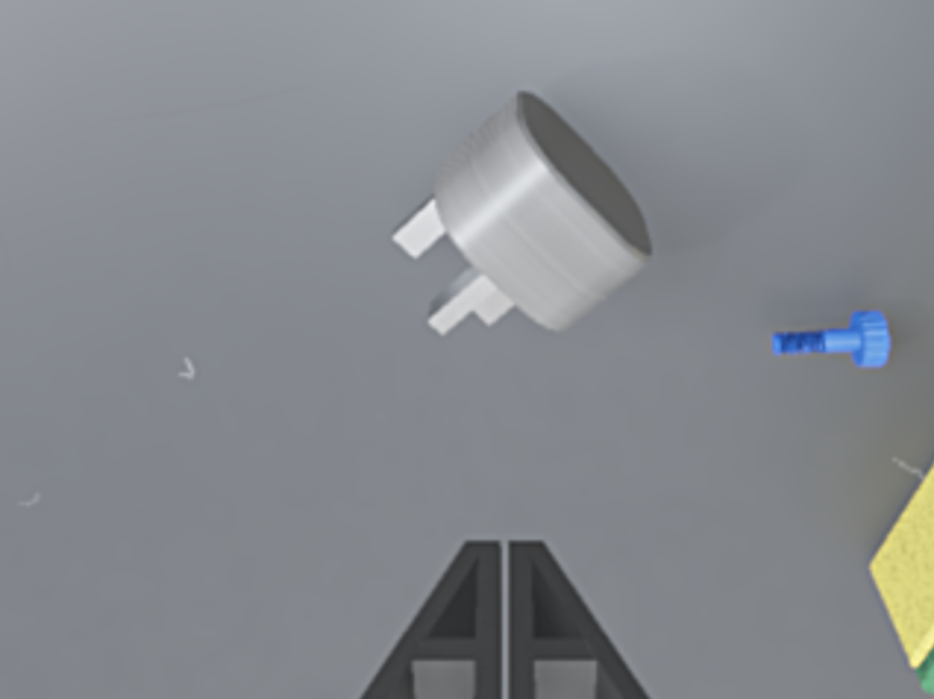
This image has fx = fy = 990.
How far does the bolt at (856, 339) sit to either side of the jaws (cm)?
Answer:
right 7.7 cm
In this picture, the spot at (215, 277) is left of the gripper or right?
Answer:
left
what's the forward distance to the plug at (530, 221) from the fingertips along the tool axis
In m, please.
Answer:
0.069 m
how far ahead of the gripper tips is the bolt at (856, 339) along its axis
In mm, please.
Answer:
98 mm
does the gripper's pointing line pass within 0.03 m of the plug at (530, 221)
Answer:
yes
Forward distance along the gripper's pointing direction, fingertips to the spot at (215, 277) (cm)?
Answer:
10.9 cm
